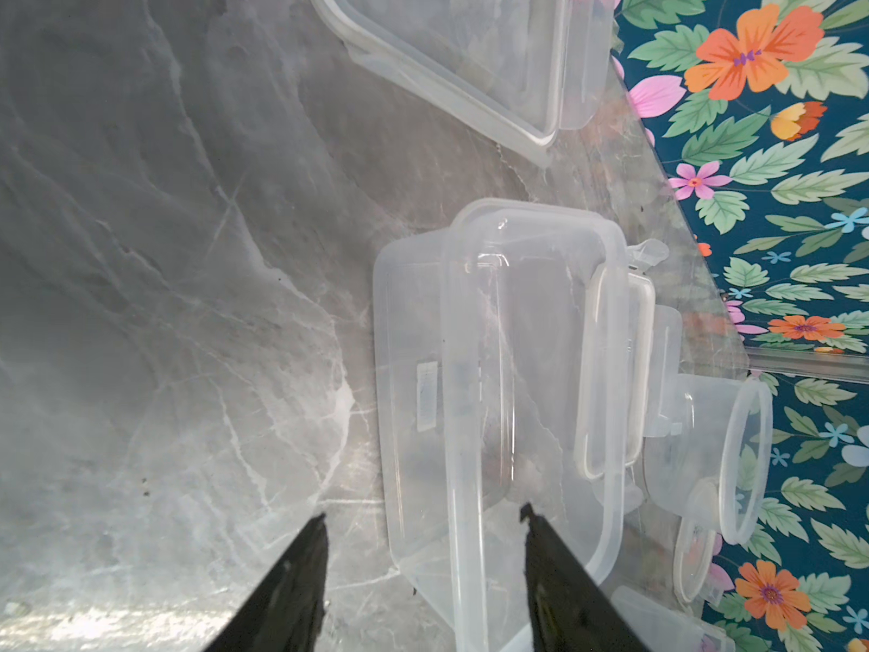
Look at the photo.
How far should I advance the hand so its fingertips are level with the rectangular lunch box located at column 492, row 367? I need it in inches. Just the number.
5.3
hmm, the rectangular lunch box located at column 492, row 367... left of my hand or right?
right
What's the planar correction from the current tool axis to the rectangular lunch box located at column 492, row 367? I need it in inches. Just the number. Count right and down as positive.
1.5, 1.5
